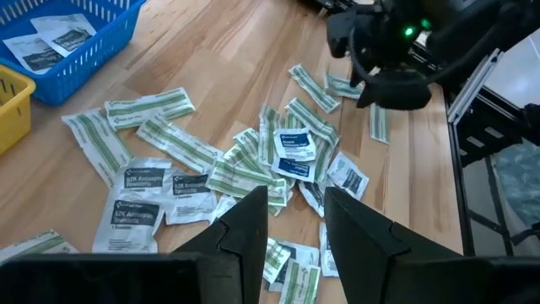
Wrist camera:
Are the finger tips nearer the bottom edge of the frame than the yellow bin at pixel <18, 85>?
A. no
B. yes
B.
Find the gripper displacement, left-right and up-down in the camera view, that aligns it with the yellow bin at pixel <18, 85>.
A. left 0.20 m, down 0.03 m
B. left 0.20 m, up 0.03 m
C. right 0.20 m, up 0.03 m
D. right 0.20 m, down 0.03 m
B.
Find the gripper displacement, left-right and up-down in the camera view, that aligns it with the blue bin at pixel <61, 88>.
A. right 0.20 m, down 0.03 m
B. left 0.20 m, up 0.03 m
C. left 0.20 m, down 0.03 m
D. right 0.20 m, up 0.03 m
B.
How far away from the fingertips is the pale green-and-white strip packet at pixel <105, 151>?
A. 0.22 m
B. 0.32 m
A.
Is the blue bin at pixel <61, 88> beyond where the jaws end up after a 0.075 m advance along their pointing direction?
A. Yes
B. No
A.
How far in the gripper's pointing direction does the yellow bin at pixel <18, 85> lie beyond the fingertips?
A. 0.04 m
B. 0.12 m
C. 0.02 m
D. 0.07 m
B.
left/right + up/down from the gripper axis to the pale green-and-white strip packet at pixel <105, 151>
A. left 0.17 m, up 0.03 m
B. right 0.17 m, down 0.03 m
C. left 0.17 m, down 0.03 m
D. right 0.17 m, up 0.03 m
C.
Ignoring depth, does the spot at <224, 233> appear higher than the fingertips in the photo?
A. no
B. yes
A.
